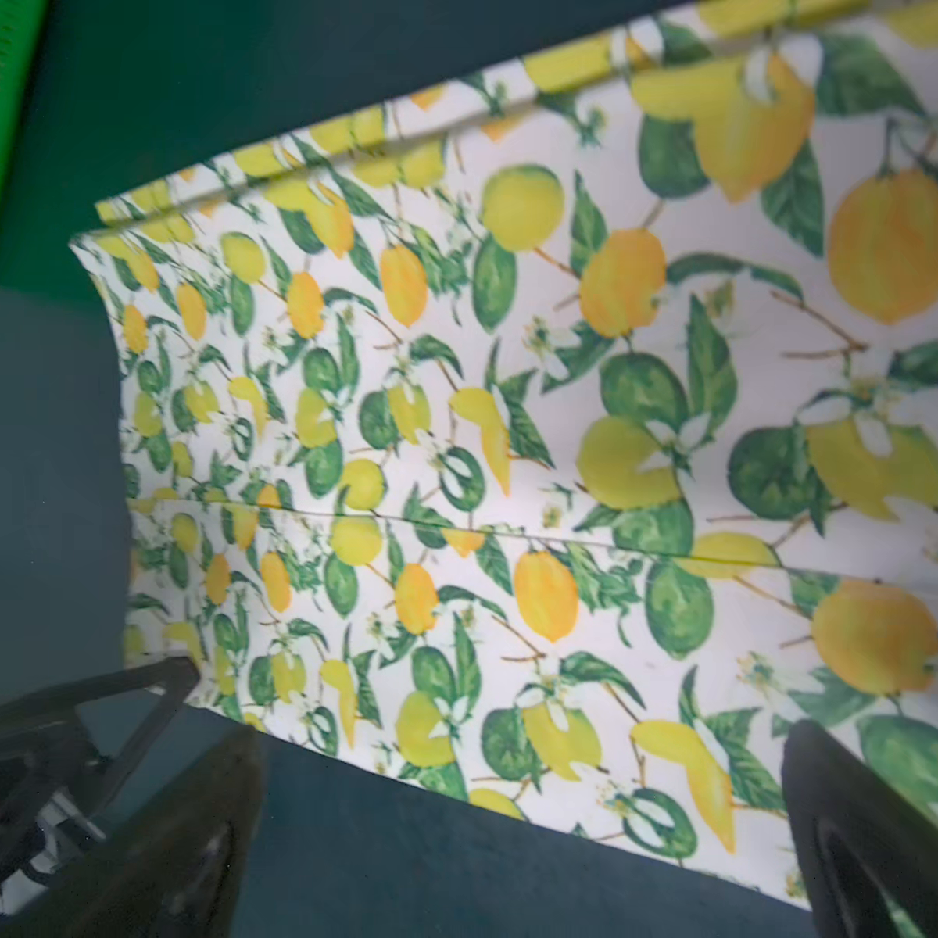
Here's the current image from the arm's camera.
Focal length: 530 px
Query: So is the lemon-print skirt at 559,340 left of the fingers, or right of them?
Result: Going by the photo, right.
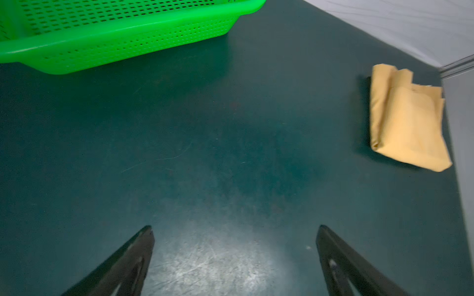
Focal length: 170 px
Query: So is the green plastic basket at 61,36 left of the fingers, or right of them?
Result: Going by the photo, left.
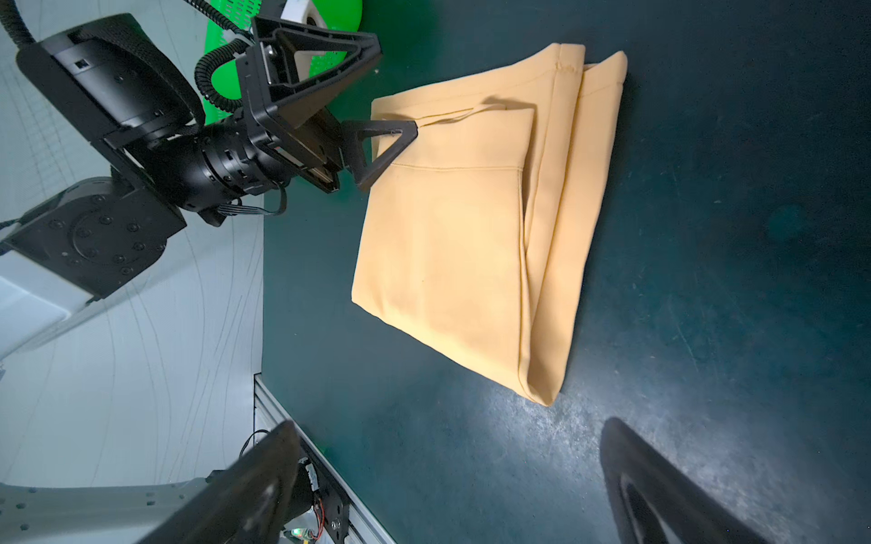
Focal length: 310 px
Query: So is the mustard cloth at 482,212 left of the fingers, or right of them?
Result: Going by the photo, right.
